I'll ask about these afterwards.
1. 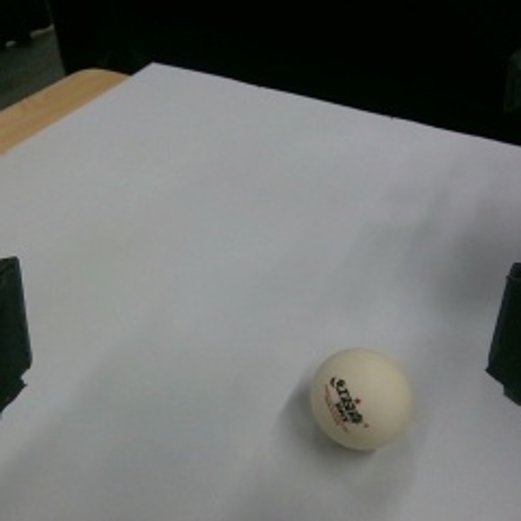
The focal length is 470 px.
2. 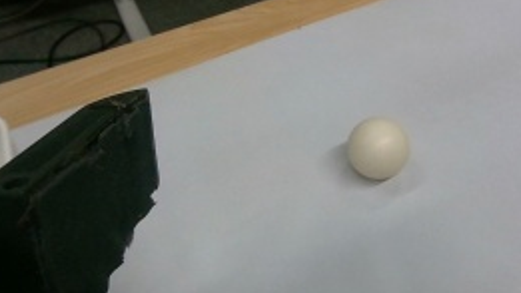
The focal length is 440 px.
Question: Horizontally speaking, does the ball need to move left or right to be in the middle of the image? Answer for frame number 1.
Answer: left

